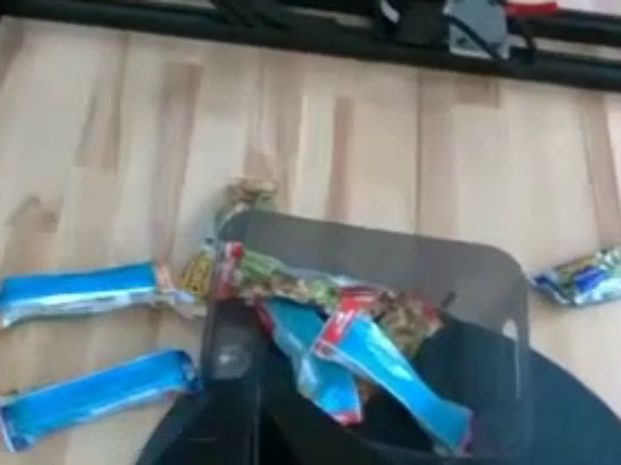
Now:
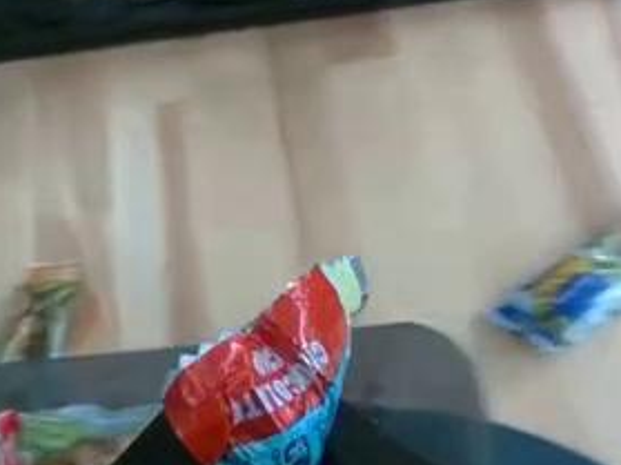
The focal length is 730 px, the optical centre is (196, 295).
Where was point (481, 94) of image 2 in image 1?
[553, 146]
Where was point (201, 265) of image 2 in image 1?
[349, 203]
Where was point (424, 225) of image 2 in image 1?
[498, 216]
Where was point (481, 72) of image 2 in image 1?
[556, 133]
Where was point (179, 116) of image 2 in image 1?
[350, 108]
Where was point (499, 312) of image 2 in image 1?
[535, 279]
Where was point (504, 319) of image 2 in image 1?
[537, 283]
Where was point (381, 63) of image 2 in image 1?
[491, 110]
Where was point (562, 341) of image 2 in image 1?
[573, 302]
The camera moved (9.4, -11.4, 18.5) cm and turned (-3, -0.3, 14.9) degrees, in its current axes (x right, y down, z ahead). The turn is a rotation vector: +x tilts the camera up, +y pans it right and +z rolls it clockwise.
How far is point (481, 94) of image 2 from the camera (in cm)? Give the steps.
Same point in image 1: (553, 146)
Lens distortion: small
Without the rotation = (553, 146) rotated by (3, 0.3, -14.9) degrees = (507, 16)
Shift in y = 16 - 94 = -78 px
Pixels from centre = 16 - 295 = -279 px
Depth = (focal length * move down - pixels from centre * move ahead) / shift = (730 * (-11.4) - (-279) * 18.5) / (-78) = (-8322 - (-5161.5)) / (-78) = -3160.5 / (-78) = 40.5 cm
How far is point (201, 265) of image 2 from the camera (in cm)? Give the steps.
Same point in image 1: (349, 203)
Lens distortion: small
Without the rotation = (349, 203) rotated by (3, 0.3, -14.9) degrees = (320, 127)
Shift in y = 127 - 265 = -138 px
Pixels from centre = 127 - 295 = -168 px
Depth = (focal length * move down - pixels from centre * move ahead) / shift = (730 * (-11.4) - (-168) * 18.5) / (-138) = (-8322 - (-3108)) / (-138) = -5214 / (-138) = 37.8 cm
